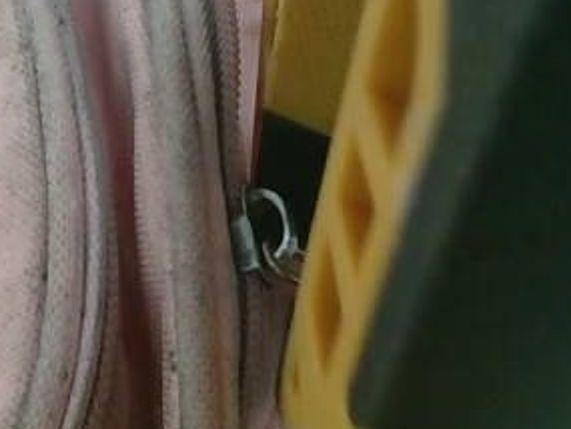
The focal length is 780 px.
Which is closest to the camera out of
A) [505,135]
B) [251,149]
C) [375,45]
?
[505,135]

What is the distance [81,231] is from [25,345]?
0.048ft

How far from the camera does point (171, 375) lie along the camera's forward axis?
85 mm

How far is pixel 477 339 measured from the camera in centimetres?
4.4

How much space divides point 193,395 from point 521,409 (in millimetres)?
44

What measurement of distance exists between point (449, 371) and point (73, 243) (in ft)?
0.180

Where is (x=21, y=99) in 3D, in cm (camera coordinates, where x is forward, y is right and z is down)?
(9.6, -3.3, -1.5)

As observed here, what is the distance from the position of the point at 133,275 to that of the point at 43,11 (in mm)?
38

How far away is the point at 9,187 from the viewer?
9.3 centimetres

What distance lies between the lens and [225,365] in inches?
3.43

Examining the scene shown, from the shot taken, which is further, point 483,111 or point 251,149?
point 251,149

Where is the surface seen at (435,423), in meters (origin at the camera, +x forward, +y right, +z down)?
(0.050, 0.009, 0.013)

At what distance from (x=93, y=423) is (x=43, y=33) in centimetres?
5.0

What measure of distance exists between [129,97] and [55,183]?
16mm

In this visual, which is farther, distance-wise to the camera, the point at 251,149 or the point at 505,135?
the point at 251,149

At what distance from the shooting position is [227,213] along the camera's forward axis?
0.313ft

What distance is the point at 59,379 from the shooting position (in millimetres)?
84

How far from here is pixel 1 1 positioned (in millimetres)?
102

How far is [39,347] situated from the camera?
0.280 feet

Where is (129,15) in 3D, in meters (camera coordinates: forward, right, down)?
(0.101, -0.021, -0.026)

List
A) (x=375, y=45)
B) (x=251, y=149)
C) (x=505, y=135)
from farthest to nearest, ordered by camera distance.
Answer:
(x=251, y=149), (x=375, y=45), (x=505, y=135)

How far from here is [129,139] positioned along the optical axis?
0.098m

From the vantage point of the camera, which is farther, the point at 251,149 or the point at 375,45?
the point at 251,149
